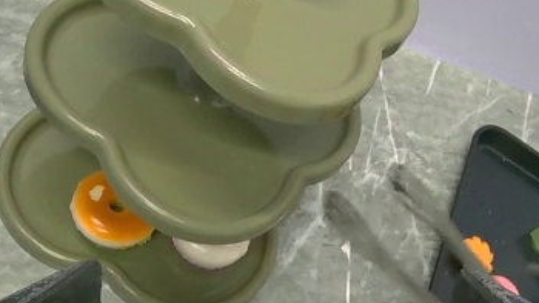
- If I widen the canvas only on the side where the orange pastry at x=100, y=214 lies relative to the gripper, do I extend the left or right edge?
- Left
- If the orange pastry had to be moved to sit on the centre marker, should it go right or left?
- Right
